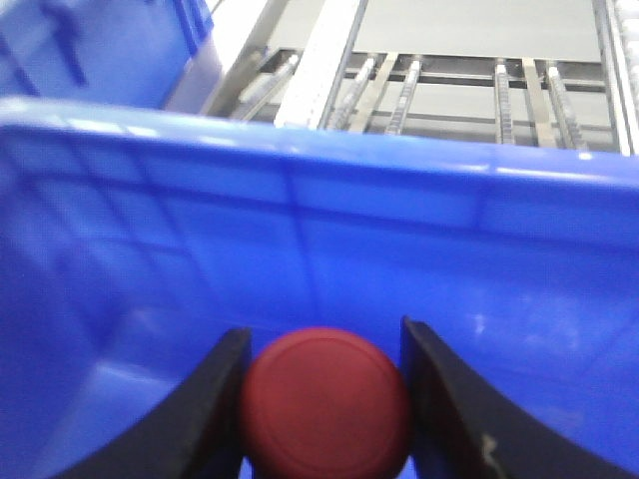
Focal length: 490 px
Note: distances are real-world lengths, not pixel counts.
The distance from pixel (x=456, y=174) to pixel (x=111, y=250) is 19 centimetres.
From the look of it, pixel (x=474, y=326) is 24 centimetres from the camera.
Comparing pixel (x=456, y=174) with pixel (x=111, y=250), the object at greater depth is pixel (x=111, y=250).
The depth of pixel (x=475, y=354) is 26 centimetres.
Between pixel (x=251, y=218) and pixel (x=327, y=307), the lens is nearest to pixel (x=251, y=218).
